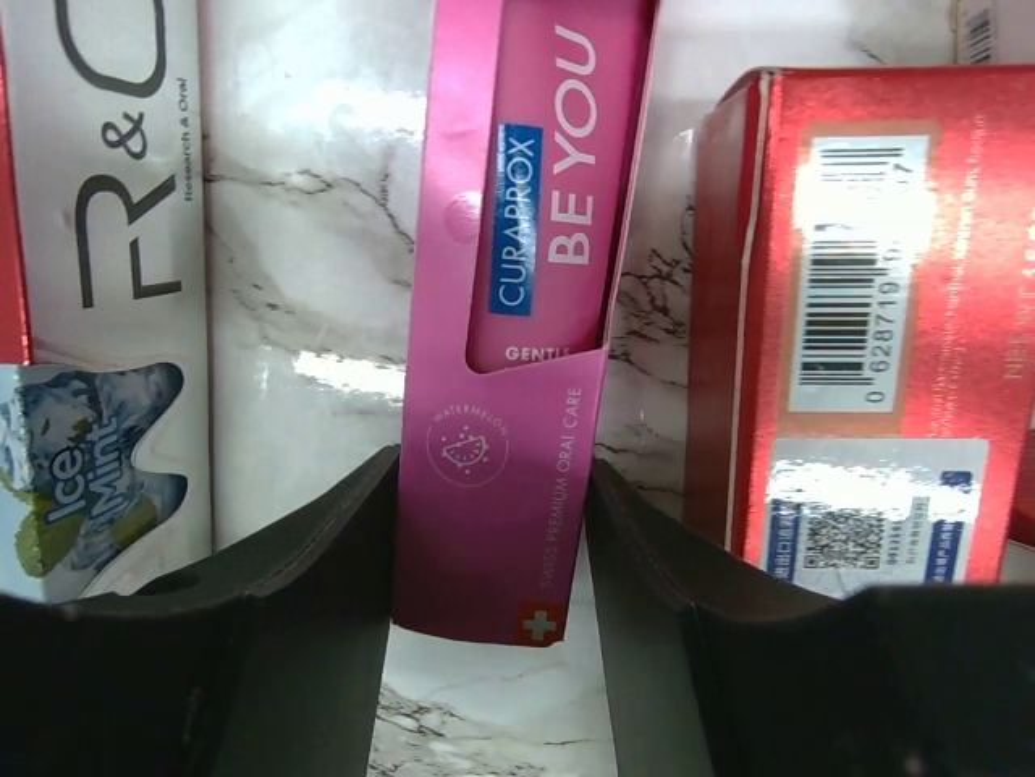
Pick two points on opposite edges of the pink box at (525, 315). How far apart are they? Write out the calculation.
True span: about 3.5 cm
Edges: (414, 299), (606, 327)
Apparent span = sqrt((606 - 414)^2 + (327 - 299)^2) = 194 px
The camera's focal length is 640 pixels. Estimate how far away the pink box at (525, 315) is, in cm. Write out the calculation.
Distance from the camera = focal length * true span / apparent span = 640 * 3.5 / 194 = 11.5 cm
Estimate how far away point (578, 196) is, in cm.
11.2
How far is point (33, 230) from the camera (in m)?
0.098
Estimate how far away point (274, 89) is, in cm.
13.4
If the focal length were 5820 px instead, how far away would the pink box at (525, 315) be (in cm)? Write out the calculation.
Distance from the camera = focal length * true span / apparent span = 5820 * 3.5 / 194 = 105.0 cm
